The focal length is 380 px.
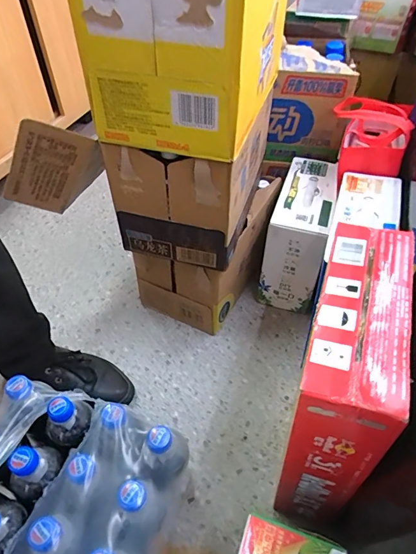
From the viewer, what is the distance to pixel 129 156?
570 millimetres

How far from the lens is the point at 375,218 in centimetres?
66.4

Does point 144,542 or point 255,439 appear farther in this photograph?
point 255,439

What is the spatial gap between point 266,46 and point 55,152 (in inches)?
13.63

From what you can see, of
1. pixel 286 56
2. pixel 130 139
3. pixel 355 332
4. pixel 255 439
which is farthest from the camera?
pixel 286 56

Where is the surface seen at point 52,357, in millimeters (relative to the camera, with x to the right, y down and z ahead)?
(-290, 151, 709)

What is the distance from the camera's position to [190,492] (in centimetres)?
62.7

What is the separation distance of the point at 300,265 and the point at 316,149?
321 millimetres

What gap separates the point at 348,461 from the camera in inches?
16.08

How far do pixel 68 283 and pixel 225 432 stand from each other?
1.738 feet

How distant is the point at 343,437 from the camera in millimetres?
372

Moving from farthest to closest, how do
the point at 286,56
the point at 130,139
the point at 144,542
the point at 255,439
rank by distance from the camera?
1. the point at 286,56
2. the point at 255,439
3. the point at 130,139
4. the point at 144,542

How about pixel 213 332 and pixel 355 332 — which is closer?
pixel 355 332

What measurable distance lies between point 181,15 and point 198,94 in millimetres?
80

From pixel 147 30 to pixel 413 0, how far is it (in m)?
1.203

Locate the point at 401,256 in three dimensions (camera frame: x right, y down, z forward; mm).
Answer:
(237, -24, 458)

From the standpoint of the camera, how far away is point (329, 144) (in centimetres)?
89.7

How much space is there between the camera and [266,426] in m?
0.707

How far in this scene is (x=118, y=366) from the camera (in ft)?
2.603

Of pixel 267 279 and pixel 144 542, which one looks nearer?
pixel 144 542

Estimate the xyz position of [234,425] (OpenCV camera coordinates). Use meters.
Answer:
(0.051, 0.283, 0.709)

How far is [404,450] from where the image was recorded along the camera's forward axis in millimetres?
389

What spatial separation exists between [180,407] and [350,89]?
73.7 cm
